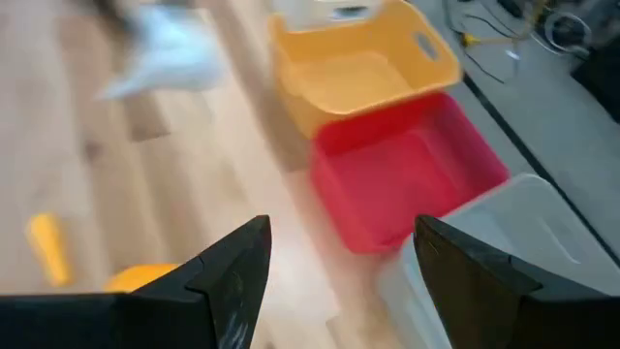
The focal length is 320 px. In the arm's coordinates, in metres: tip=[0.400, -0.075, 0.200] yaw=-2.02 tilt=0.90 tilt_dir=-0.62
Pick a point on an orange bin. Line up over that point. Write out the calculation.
Orange bin: pixel (354, 67)
Spot straight below the gripper: (279, 307)
Error right in the picture ~ 0.084 m
Error up in the picture ~ 0.310 m
Picture right, in the arm's axes = (cos(yaw), sin(yaw)) = (cos(-2.02), sin(-2.02)) = (-0.434, -0.901)
Picture up, in the arm's axes = (-sin(yaw), cos(yaw)) = (0.901, -0.434)
Move = error right * picture right + error up * picture up = 0.084 * (-0.434, -0.901) + 0.310 * (0.901, -0.434) = (0.243, -0.210) m
Target = tip + move = (0.400, -0.075) + (0.243, -0.210) = (0.643, -0.285) m
Length of the move = sqrt(0.243**2 + (-0.210)**2) = 0.321 m
Lined up before moving (within 0.02 m)? 0.321 >= 0.02, so no
